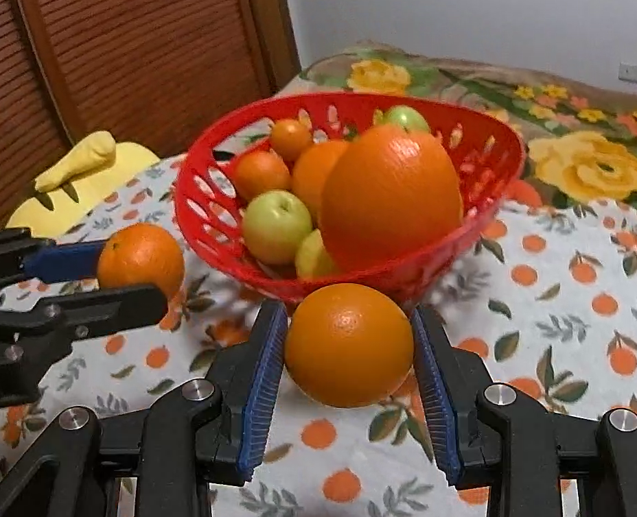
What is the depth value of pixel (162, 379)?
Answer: 0.288 m
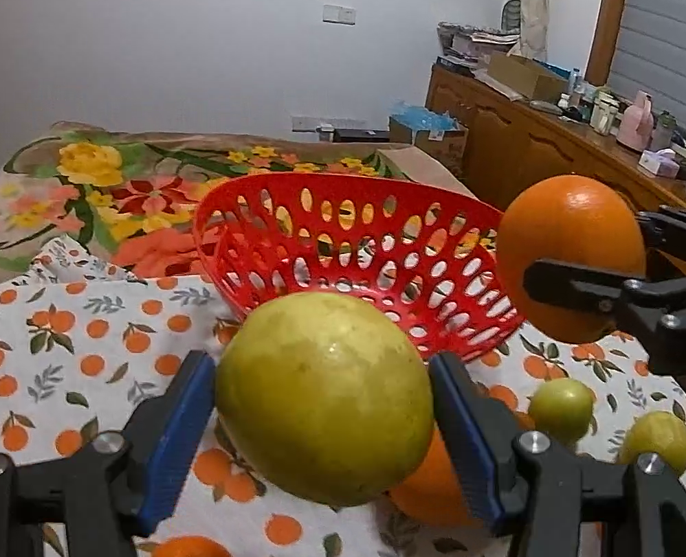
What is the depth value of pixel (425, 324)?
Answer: 0.362 m
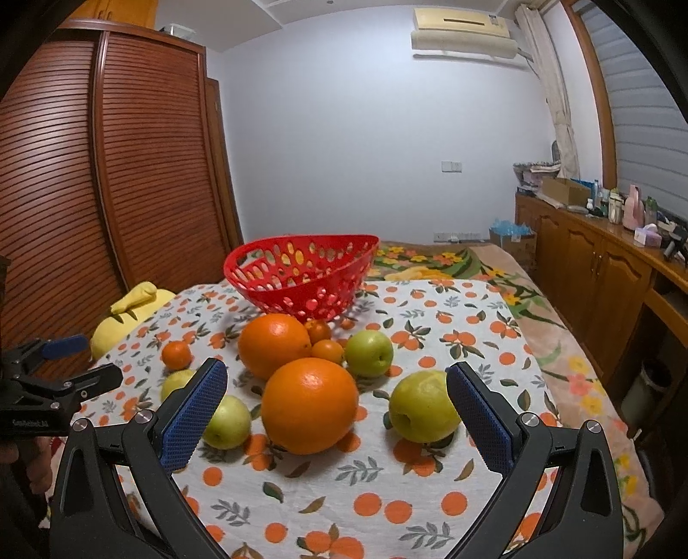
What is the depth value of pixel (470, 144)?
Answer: 1.735 m
